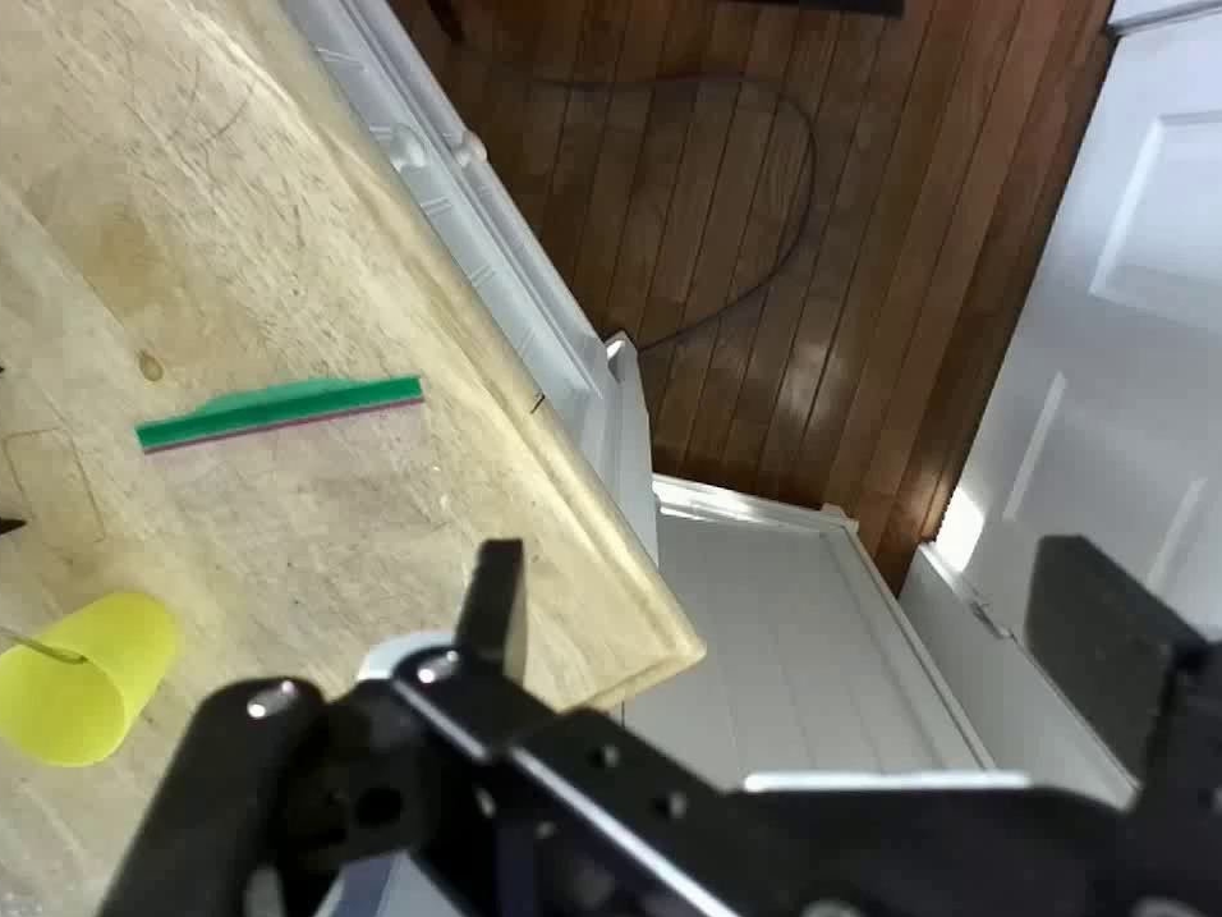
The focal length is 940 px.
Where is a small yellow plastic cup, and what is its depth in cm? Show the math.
Location: (63, 707)
Edges: (54, 624), (122, 740)
Size in the image = sqrt((122 - 54)^2 + (740 - 624)^2) = 134 px
Real size: about 7.3 cm
Depth = focal length * real size / size in the image = 940 * 7.3 / 134 = 51.2 cm
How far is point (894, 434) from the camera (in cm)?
148.8
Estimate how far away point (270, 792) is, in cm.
9.4
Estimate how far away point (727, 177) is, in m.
1.372
